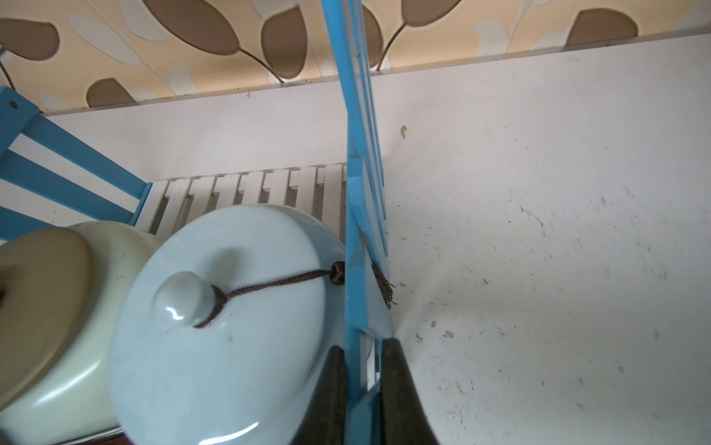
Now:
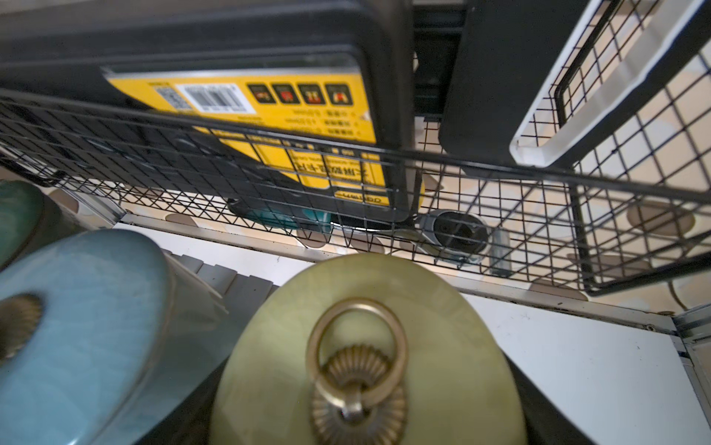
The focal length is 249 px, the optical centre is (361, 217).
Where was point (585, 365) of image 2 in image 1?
[651, 84]
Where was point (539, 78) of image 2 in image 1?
out of view
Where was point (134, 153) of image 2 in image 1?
out of view
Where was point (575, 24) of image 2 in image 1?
out of view
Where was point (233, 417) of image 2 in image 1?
moved
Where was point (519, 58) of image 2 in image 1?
out of view
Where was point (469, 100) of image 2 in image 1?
out of view
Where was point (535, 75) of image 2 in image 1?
out of view
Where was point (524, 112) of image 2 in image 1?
out of view
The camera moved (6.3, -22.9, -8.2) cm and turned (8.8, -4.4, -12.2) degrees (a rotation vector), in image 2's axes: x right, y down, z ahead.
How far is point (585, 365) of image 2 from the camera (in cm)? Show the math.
In image 1: (651, 84)
Lens distortion: small, but non-square pixels can throw off triangulation
Depth ≈ 36.9 cm
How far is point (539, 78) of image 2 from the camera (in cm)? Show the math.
In image 1: out of view, so can't triangulate
Depth ≈ 10.6 cm
